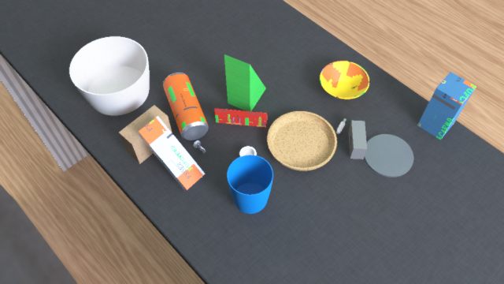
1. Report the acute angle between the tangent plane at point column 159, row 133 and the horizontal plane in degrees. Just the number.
34
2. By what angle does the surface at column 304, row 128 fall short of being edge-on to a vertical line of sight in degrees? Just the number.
90
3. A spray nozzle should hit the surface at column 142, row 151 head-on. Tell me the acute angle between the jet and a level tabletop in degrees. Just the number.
0
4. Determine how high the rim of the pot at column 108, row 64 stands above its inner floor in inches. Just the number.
2.9
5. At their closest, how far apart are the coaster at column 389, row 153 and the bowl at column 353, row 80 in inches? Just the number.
3.2
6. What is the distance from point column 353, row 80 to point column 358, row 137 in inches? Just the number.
6.2
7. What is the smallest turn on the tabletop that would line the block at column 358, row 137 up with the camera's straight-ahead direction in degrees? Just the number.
4
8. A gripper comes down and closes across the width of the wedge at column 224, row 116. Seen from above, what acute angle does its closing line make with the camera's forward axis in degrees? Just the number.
7
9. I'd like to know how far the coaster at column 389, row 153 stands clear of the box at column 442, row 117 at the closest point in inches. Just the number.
2.0
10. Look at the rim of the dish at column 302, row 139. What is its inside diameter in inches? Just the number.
4.8
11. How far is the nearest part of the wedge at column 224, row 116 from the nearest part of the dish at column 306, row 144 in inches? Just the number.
0.5
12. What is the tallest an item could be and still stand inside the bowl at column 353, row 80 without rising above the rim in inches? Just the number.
1.2
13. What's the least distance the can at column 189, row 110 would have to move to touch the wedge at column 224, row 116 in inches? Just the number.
0.8
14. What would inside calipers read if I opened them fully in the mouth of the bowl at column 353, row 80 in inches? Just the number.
3.7
